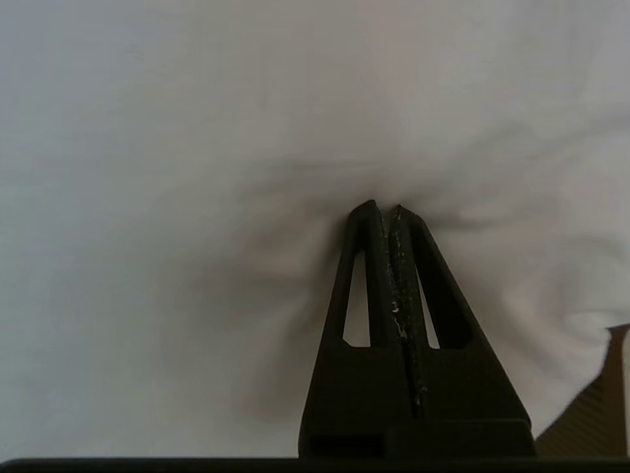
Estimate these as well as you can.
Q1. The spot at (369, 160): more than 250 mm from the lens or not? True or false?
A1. false

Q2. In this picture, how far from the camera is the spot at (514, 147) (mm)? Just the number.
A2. 152

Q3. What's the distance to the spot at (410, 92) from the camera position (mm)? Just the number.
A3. 146

